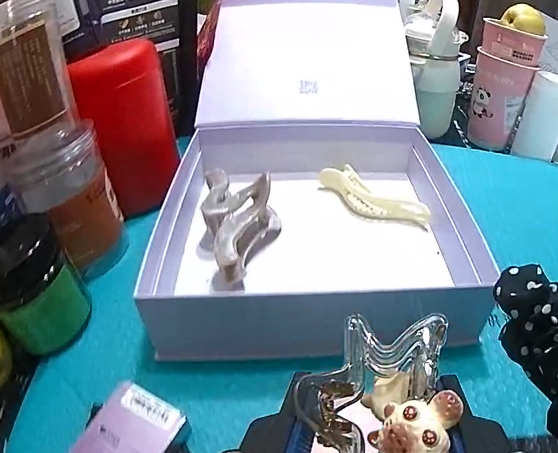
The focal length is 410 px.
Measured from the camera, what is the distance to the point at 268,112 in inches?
15.41

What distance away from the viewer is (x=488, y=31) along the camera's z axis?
1.377ft

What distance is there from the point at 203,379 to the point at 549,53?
0.90 m

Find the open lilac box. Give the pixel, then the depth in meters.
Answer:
(307, 308), 0.223 meters

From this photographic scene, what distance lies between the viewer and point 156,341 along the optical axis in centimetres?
24.1

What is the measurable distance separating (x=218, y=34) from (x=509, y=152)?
40.9cm

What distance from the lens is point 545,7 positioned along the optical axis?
192.5 cm

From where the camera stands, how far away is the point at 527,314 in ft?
0.35

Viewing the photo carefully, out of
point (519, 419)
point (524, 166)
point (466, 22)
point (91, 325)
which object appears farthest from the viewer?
point (466, 22)

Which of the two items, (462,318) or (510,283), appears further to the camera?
(462,318)

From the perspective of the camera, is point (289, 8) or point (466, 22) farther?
point (466, 22)

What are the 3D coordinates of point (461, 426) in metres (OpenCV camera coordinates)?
(0.041, 0.047, 0.079)

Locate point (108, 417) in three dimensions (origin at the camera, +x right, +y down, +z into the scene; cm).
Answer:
(-10.5, 10.4, 20.3)

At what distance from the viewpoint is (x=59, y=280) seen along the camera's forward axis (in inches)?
9.83

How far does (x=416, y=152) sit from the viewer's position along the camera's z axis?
384 millimetres

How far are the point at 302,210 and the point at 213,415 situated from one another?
203 mm

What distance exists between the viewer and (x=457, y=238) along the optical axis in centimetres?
28.7

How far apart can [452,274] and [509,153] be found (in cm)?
30.4
